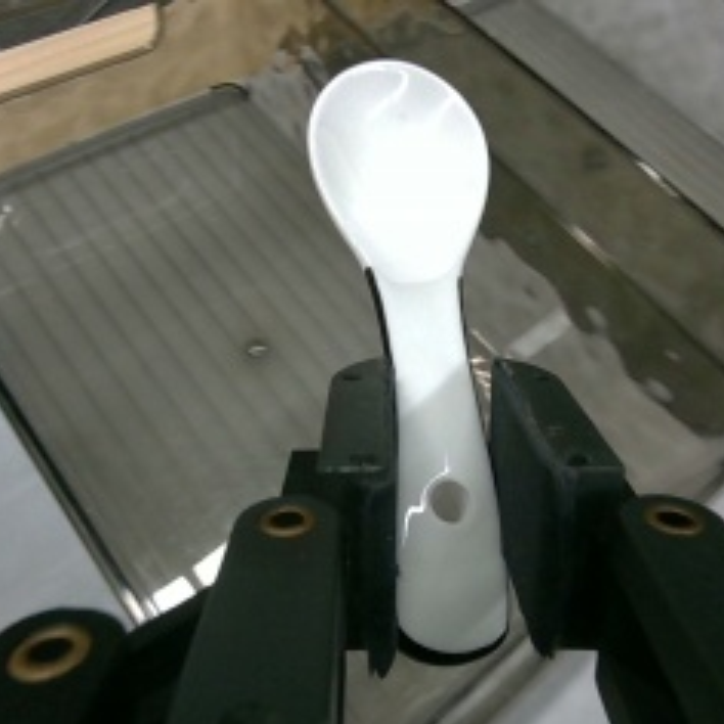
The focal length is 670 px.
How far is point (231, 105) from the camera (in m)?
0.304
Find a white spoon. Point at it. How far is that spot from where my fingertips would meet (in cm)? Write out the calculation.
Where the fingertips would meet: at (443, 412), depth ≈ 11.4 cm
White spoon: at (397, 142), depth ≈ 11.3 cm
Ahead = object depth - fingertip depth = 11.3 - 11.4 = -0.1 cm
Right of the fingertips ≈ -0.8 cm
Down from the fingertips ≈ -4.6 cm
Total distance = √(ahead² + right² + down²) = √((-0.1)² + (-0.8)² + (-4.6)²) = 4.7 cm
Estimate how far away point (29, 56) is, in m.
0.243
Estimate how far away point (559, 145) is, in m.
0.233
